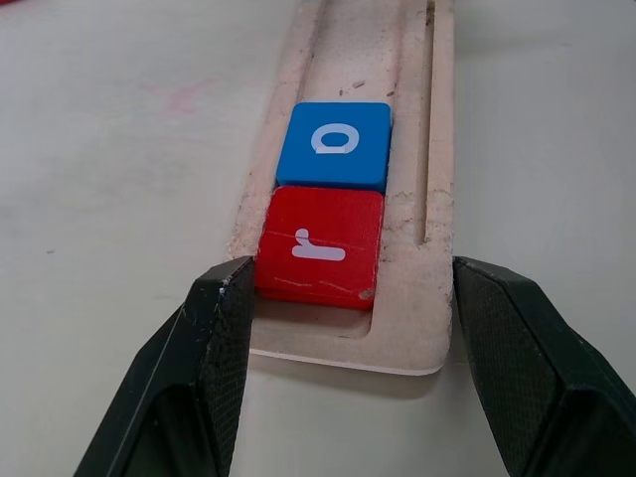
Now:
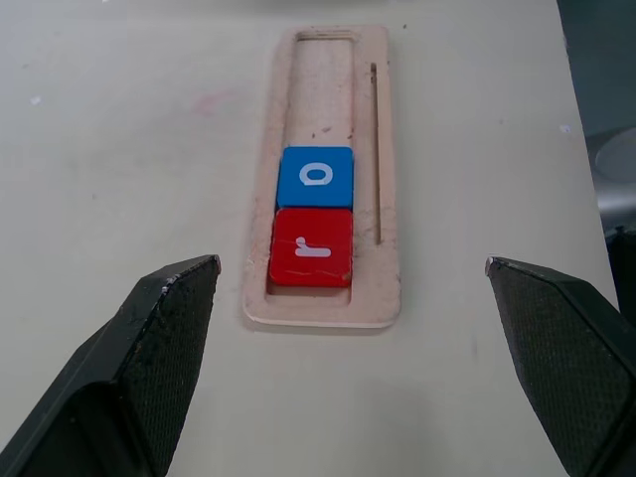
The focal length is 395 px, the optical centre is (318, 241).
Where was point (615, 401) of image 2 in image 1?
on the gripper
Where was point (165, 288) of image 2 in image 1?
on the gripper
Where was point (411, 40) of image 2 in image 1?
out of view
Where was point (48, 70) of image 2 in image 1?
out of view
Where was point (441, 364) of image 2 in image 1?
out of view
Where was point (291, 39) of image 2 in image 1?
out of view
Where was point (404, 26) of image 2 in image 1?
out of view
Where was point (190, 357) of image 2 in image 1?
on the gripper
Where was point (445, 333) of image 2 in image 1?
out of view
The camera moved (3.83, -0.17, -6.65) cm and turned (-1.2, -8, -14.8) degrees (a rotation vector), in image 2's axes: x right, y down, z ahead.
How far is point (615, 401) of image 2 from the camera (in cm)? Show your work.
Match in image 1: it moves with the camera, so can't triangulate
Depth: about 6.0 cm
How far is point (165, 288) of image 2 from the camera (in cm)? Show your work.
Match in image 1: it moves with the camera, so can't triangulate
Depth: about 7.3 cm
